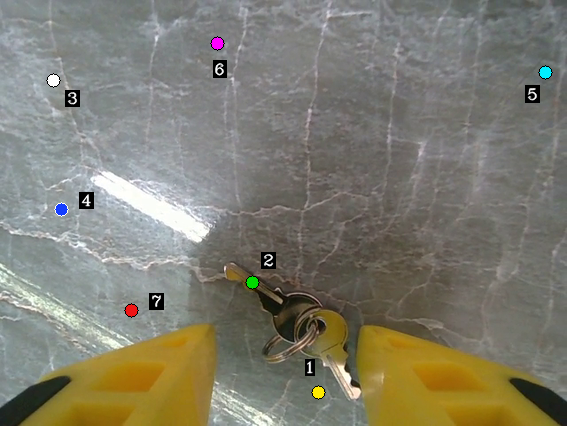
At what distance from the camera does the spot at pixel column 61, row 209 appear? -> 9.6 cm
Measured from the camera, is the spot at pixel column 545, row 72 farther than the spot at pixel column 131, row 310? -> no
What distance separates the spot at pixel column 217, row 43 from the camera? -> 8.0 cm
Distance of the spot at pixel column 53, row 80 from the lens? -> 8.8 cm
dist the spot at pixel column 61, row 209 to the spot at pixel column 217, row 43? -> 6.3 cm
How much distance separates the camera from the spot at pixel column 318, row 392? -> 9.9 cm
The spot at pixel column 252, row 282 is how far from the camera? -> 9.3 cm
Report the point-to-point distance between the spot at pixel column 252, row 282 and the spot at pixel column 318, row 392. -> 3.8 cm
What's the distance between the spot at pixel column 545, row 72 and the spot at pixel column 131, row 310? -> 11.9 cm
